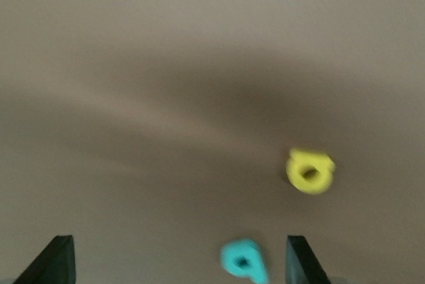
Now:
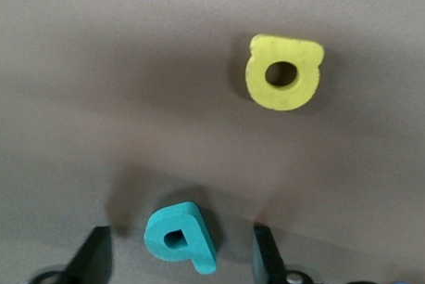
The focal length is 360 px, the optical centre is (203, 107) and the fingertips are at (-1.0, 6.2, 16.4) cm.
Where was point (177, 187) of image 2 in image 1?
[243, 231]
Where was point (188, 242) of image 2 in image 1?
[249, 265]
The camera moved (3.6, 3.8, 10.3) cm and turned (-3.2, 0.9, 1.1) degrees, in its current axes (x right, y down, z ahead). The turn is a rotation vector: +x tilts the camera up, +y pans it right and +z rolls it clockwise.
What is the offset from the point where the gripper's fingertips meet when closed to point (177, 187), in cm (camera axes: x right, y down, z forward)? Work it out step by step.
Match in image 1: (243, 231)
Lens distortion: small
Without the rotation = (243, 231) rotated by (3.2, -0.9, -1.1) degrees = (239, 208)
Disparity in x = 239 − 177 = 62 px
Pixels from centre = 239 − 203 = 36 px
Depth = (focal length × move right − pixels from centre × move ahead) / disparity = (360 × 3.6 − 36 × 10.3) / 62 = (1296 − 370.8) / 62 = 925.2 / 62 = 14.9 cm
Right of the camera = (x − centre x) × depth / focal length = (177 − 203) × 14.9 / 360 = -1.1 cm
Down from the camera = (y − centre y) × depth / focal length = (187 − 107) × 14.9 / 360 = 3.3 cm
Offset = (right, down, depth) − fingertips = (-1.1, 3.3, 14.9) − (-1.0, 6.2, 16.4) = (-0.1, -2.9, -1.5) cm
If I closed now, would that point be between the fingertips? no
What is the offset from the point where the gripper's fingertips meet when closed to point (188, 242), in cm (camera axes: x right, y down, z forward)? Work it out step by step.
Match in image 1: (249, 265)
Lens distortion: small
Without the rotation = (249, 265) rotated by (3.2, -0.9, -1.1) degrees = (245, 240)
Disparity in x = 245 − 188 = 57 px
Pixels from centre = 245 − 203 = 42 px
Depth = (focal length × move right − pixels from centre × move ahead) / disparity = (360 × 3.6 − 42 × 10.3) / 57 = (1296 − 432.6) / 57 = 863.4 / 57 = 15.1 cm
Right of the camera = (x − centre x) × depth / focal length = (188 − 203) × 15.1 / 360 = -0.6 cm
Down from the camera = (y − centre y) × depth / focal length = (242 − 107) × 15.1 / 360 = 5.7 cm
Offset = (right, down, depth) − fingertips = (-0.6, 5.7, 15.1) − (-1.0, 6.2, 16.4) = (0.4, -0.5, -1.3) cm
If I closed now, would that point be between the fingertips? yes
